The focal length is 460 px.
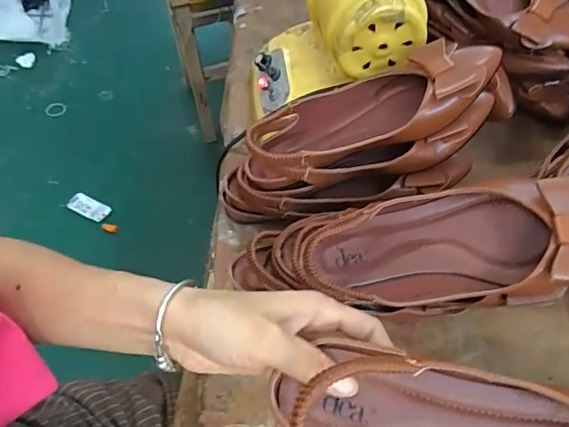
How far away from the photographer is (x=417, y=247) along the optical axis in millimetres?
378

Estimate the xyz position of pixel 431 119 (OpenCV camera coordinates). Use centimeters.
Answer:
(13.1, -8.3, 40.0)

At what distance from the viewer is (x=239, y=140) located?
57.2 cm

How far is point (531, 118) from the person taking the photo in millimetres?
567

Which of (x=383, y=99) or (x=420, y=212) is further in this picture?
(x=383, y=99)

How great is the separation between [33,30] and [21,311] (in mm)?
2076

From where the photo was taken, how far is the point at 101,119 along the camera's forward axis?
5.565ft

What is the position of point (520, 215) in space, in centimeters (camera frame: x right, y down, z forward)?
(18.4, 0.2, 34.7)

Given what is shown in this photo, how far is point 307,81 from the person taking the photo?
533 millimetres

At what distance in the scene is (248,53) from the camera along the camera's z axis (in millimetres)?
684

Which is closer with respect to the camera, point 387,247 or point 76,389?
point 387,247

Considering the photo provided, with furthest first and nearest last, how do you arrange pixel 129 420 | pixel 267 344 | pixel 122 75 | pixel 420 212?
1. pixel 122 75
2. pixel 129 420
3. pixel 420 212
4. pixel 267 344

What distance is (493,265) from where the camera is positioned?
0.351 meters

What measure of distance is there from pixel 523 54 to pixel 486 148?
0.120 meters

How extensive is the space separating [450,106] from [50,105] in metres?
1.622

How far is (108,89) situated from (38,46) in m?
0.403

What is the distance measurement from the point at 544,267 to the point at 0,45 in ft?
7.015

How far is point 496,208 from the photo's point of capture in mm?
355

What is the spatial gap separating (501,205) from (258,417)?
0.277 metres

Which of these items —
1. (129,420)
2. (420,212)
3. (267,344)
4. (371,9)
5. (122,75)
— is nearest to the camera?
(267,344)

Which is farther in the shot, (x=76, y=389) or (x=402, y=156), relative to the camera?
(x=76, y=389)

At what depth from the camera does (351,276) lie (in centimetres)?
39.1

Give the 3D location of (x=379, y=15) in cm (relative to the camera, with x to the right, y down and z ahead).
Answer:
(9.0, -18.7, 42.7)
